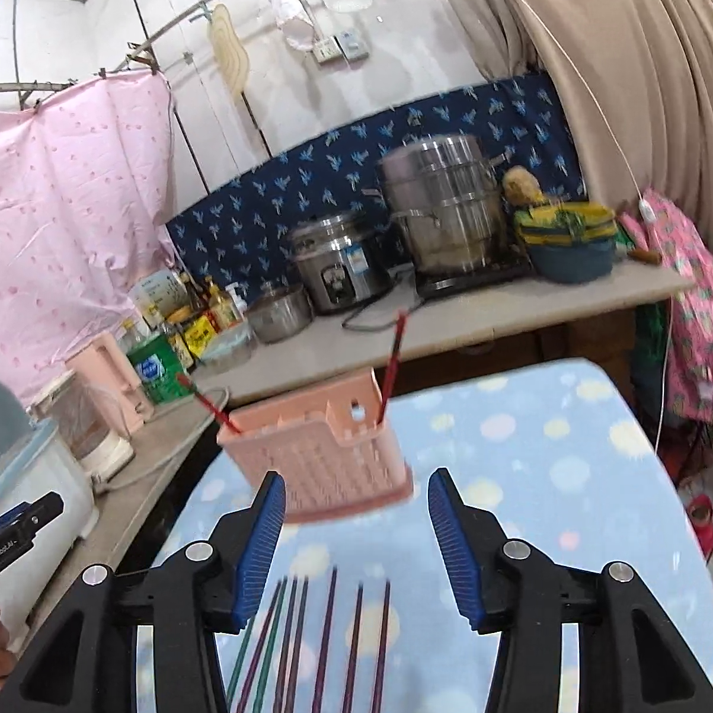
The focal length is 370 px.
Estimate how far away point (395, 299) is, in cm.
95.4
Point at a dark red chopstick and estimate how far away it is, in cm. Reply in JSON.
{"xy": [385, 396], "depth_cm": 36.3}
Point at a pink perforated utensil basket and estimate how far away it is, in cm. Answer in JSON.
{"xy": [339, 463], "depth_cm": 38.6}
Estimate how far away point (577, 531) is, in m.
0.28
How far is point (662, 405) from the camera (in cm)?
69.2
